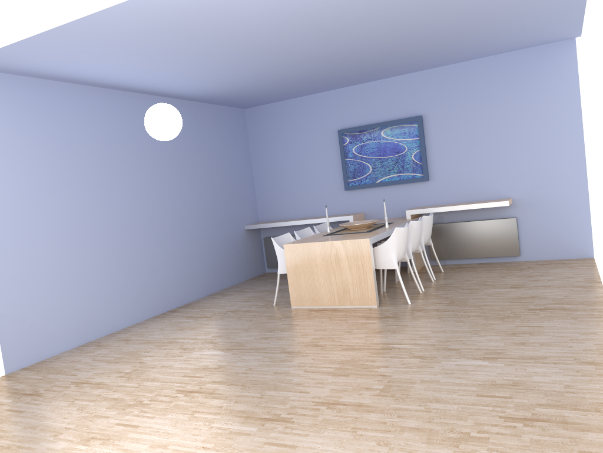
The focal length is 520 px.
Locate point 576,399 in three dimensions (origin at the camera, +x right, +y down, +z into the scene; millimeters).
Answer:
(1478, 928, 2804)

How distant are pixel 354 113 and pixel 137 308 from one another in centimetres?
407

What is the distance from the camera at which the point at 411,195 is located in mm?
7430

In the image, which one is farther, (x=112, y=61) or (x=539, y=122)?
(x=539, y=122)

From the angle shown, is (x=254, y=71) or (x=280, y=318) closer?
(x=280, y=318)

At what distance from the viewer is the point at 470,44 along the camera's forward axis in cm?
599

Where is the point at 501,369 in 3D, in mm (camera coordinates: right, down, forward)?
(1279, 914, 3342)

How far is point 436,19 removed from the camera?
191 inches

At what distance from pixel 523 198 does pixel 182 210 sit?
4462 millimetres

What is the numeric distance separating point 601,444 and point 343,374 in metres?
1.64

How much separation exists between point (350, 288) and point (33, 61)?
3651mm

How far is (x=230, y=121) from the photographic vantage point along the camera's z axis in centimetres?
808

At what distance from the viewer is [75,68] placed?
16.3 ft

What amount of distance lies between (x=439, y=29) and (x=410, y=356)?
10.7 ft

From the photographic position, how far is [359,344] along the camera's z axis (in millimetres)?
4228

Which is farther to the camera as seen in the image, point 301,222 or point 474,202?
point 301,222

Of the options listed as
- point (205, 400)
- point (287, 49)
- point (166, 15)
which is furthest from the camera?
point (287, 49)

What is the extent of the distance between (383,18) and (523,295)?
2937 millimetres

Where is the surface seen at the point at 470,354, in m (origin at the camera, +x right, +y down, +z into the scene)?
(1.19, 0.90, 3.68)

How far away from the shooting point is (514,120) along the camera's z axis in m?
6.72

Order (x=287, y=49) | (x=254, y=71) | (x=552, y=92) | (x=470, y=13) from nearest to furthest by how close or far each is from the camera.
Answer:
(x=470, y=13) → (x=287, y=49) → (x=254, y=71) → (x=552, y=92)

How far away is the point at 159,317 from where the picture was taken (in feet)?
20.3

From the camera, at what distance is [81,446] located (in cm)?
298
